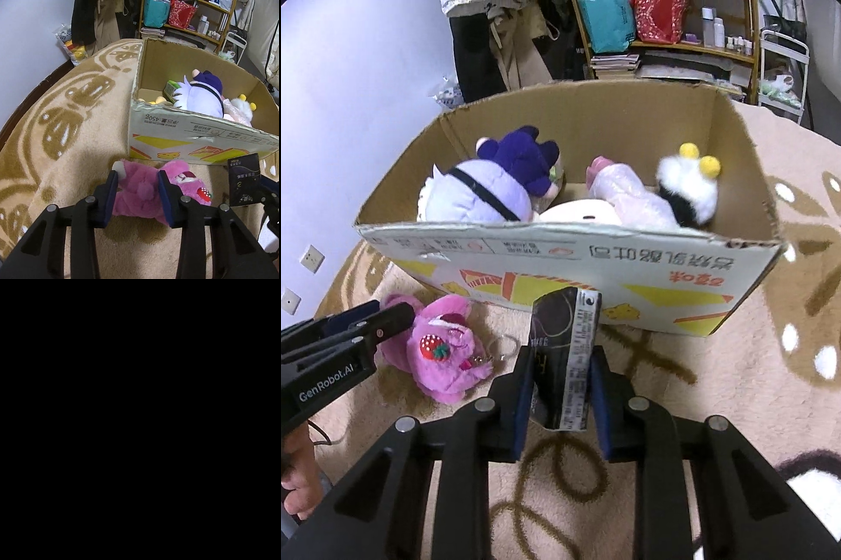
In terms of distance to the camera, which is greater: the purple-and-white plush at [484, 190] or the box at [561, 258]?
the purple-and-white plush
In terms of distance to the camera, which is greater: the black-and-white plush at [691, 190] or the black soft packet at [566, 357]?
the black-and-white plush
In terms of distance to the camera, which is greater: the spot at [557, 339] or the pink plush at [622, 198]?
the pink plush at [622, 198]
